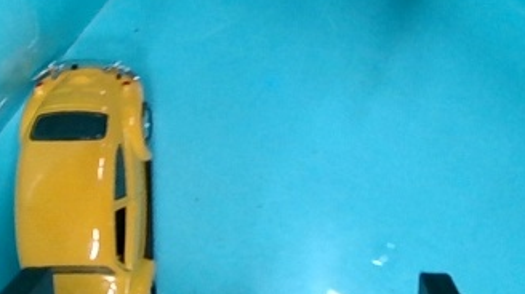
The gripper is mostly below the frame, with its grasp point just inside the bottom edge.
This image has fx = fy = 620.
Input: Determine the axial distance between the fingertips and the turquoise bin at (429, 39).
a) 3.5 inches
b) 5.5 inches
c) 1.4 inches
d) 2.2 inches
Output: a
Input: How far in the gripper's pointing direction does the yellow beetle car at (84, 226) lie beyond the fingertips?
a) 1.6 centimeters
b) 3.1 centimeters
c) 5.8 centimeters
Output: c
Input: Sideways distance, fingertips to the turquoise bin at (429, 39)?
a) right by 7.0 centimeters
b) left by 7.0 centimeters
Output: a
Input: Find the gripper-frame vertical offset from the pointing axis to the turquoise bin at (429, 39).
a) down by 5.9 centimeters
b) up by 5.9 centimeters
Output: b
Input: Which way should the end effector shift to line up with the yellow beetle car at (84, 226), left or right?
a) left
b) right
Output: a
